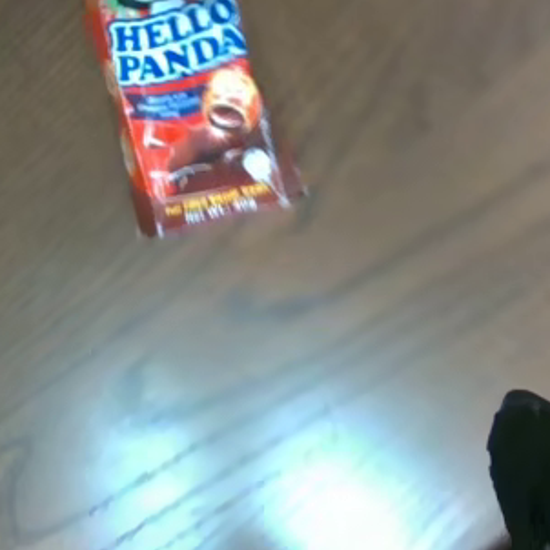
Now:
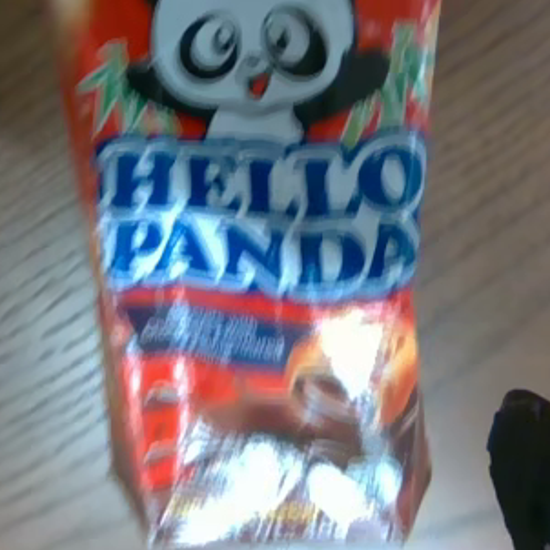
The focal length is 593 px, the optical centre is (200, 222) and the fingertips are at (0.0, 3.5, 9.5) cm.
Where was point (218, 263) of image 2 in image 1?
[165, 69]
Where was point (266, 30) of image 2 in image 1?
out of view
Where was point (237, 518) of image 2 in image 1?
[200, 208]
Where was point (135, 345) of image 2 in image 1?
[135, 113]
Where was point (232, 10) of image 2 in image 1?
out of view
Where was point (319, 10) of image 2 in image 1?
out of view
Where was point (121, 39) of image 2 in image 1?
out of view
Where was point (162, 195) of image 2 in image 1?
[137, 44]
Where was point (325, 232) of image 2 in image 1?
[201, 38]
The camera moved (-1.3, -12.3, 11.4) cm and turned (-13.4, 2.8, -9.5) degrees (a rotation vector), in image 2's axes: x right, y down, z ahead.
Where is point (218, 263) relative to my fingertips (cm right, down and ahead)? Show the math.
Match in image 1: (165, 69)
Lens distortion: small
Corrected for the turn = (165, 69) rotated by (13.4, -2.8, 9.5) degrees = (172, -99)
Disparity in y = -99 - 263 = -362 px
Pixels from centre = -99 - 222 = -321 px
Depth = (focal length * move down - pixels from centre * move ahead) / disparity = (593 * (-12.3) - (-321) * 11.4) / (-362) = (-7293.9 - (-3659.4)) / (-362) = -3634.5 / (-362) = 10.0 cm
Right of the camera = (x - centre x) * depth / focal length = (218 - 200) * 10.0 / 593 = 0.3 cm
Down from the camera = (y - centre y) * depth / focal length = (263 - 222) * 10.0 / 593 = 0.7 cm
From the fingertips = (right, down, depth) - fingertips = (0.3, 0.7, 10.0) - (0.0, 3.5, 9.5) = (0.3, -2.8, 0.5) cm
Between the fingers? no
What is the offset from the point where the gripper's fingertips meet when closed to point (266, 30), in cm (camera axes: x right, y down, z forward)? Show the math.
Match in image 1: out of view, so can't triangulate
Estimated depth: about 8.3 cm
Right of the camera = (x - centre x) * depth / focal length = (266 - 200) * 8.3 / 593 = 0.9 cm
Down from the camera = (y - centre y) * depth / focal length = (30 - 222) * 8.3 / 593 = -2.7 cm
From the fingertips = (right, down, depth) - fingertips = (0.9, -2.7, 8.3) - (0.0, 3.5, 9.5) = (0.9, -6.2, -1.2) cm
Between the fingers? no
